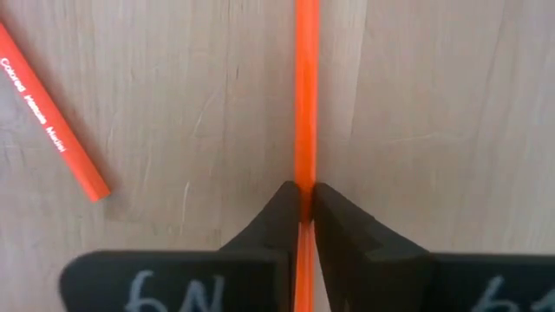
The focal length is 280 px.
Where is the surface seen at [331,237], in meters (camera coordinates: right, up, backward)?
(0.016, -0.024, -0.080)

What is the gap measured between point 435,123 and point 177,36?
0.096 metres

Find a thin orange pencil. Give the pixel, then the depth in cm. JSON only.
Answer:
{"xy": [305, 96], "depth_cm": 9.7}

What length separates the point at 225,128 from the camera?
0.333ft

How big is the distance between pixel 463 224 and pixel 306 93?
0.264ft

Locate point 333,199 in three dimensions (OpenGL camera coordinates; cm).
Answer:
(1.8, -1.4, -8.9)

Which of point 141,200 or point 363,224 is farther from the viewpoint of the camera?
point 141,200

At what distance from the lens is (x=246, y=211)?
0.108m

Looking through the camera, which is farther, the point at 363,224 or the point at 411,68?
the point at 411,68

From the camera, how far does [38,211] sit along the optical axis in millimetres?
107

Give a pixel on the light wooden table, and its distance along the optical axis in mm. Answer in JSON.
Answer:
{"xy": [434, 104], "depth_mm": 100}

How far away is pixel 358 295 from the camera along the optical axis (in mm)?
63

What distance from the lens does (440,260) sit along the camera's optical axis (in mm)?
37

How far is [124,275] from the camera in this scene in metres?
0.034

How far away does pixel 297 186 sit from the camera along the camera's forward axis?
10.1 centimetres

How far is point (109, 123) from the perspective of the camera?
101 mm

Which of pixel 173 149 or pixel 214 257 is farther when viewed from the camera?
pixel 173 149

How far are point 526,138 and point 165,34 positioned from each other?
134mm
